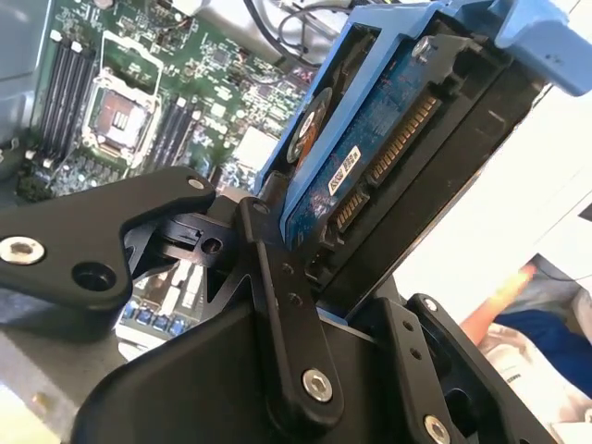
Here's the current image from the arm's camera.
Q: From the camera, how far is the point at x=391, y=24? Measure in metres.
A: 0.11 metres
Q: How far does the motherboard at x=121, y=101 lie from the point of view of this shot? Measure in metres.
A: 0.43 metres
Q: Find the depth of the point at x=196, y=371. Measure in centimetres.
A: 7 centimetres
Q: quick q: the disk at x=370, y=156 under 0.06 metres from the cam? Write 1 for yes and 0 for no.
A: 0
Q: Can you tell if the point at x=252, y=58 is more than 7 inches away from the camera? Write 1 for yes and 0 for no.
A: 1
